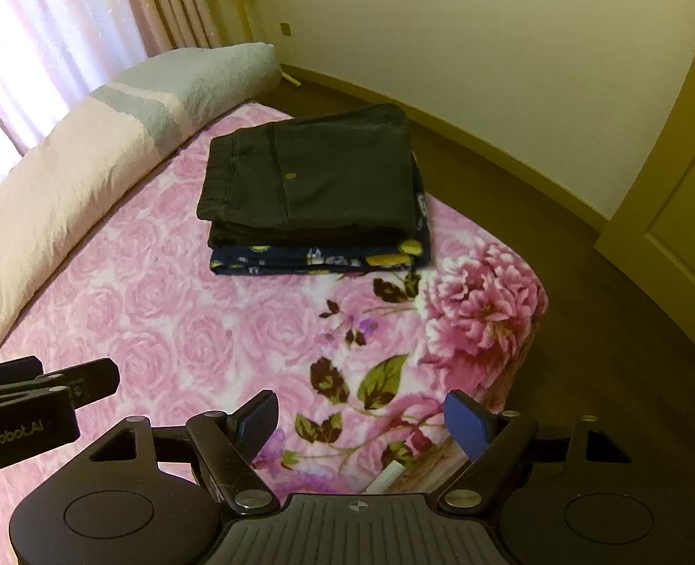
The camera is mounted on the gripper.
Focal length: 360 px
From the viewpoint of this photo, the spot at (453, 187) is 1217 millimeters away.
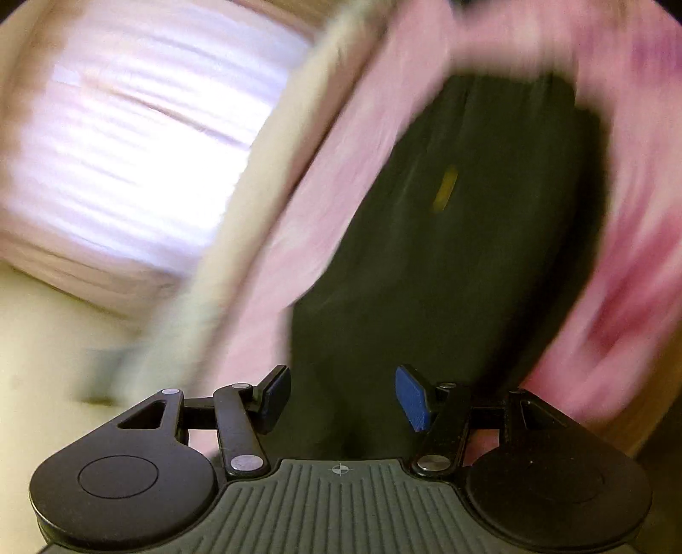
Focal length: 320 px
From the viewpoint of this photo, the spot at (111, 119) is 1319 millimeters away.
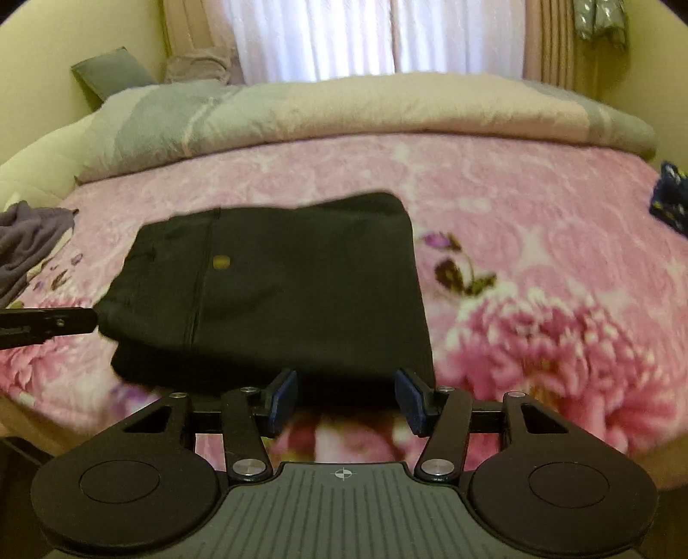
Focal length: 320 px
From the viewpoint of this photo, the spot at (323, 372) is 182 millimeters away.
